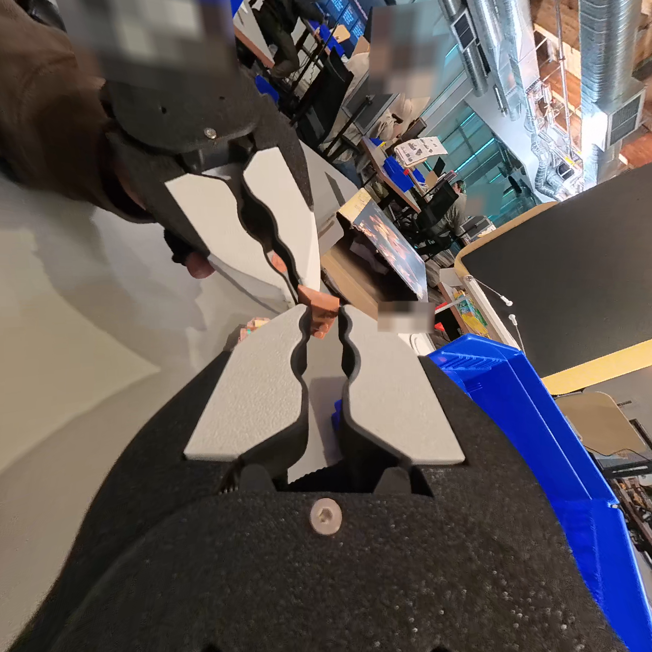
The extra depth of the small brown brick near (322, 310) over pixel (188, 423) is 7 centimetres.
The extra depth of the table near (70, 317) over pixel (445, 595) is 16 centimetres.
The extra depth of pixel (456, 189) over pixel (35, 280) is 361 centimetres.
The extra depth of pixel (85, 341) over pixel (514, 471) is 13 centimetres.
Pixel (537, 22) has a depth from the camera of 418 centimetres.
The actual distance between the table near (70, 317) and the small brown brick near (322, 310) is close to 19 centimetres.
